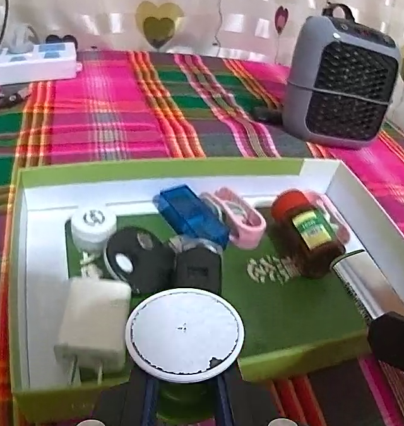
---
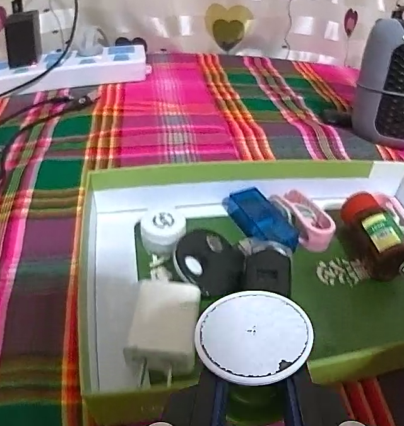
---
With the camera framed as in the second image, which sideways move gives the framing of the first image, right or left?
right
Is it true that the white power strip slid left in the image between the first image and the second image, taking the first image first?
no
